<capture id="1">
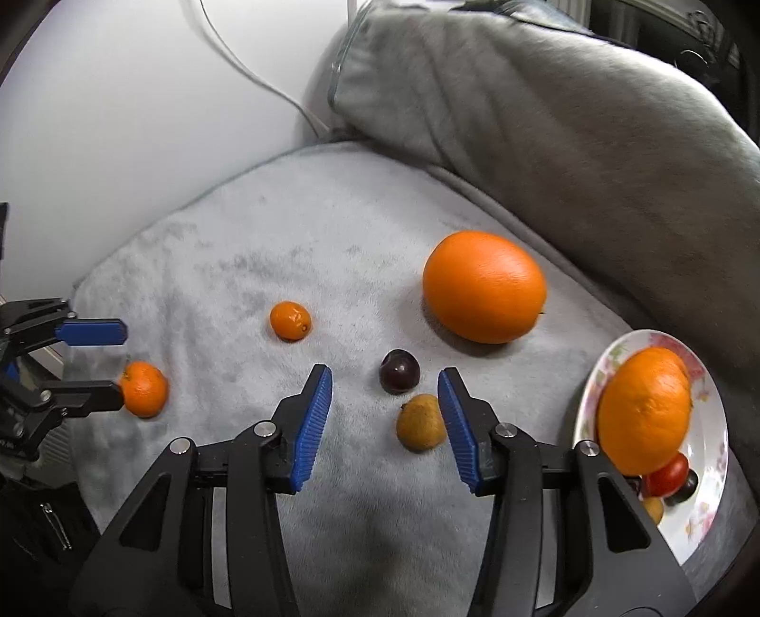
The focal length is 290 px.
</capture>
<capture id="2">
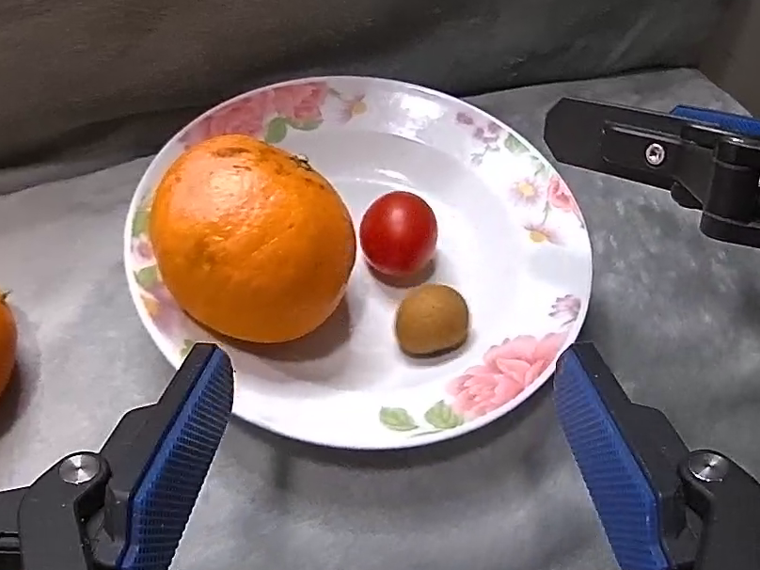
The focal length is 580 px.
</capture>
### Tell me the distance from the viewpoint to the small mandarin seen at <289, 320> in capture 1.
6.9 in.

